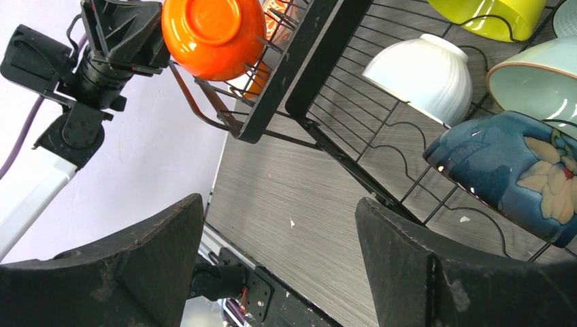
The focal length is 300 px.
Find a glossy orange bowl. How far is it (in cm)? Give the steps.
Position in the image: (213, 28)
Opposite edges: (165, 40), (258, 40)
Apparent size = 258 − 165 = 93 px
Physical size ≈ 9.6 cm
Distance = focal length × physical size / apparent size = 300 × 9.6 / 93 = 31.0 cm
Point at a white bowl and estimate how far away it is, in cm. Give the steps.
Position in the image: (417, 69)
Opposite edges: (386, 48), (471, 99)
Apparent size = √((471 − 386)² + (99 − 48)²) = 99 px
Physical size ≈ 9.6 cm
Distance = focal length × physical size / apparent size = 300 × 9.6 / 99 = 29.1 cm
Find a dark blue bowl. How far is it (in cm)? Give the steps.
Position in the image: (503, 154)
Opposite edges: (491, 207), (544, 123)
Apparent size = √((544 − 491)² + (207 − 123)²) = 99 px
Physical size ≈ 7.1 cm
Distance = focal length × physical size / apparent size = 300 × 7.1 / 99 = 21.5 cm
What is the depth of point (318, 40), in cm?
46.6
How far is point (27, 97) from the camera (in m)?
0.58
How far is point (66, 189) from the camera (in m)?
0.65
